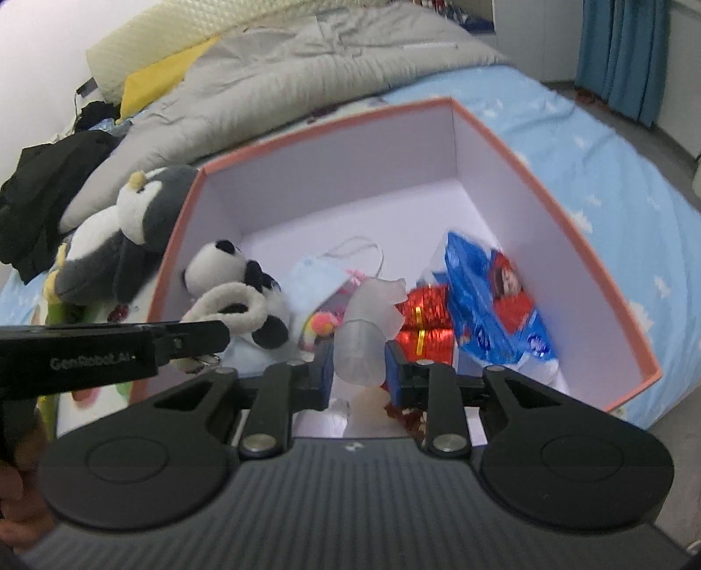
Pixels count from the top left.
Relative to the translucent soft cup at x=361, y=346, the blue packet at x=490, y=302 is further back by 8.1 cm.
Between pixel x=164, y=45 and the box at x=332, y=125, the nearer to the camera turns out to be the box at x=332, y=125.
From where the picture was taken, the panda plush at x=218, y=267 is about 24.8 cm away.
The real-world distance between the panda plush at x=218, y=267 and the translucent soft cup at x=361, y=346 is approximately 16.1 cm.
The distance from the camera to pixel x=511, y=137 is 44.4 cm.
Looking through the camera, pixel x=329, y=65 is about 57.5 cm away.
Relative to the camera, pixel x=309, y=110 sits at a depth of 60.0 cm.
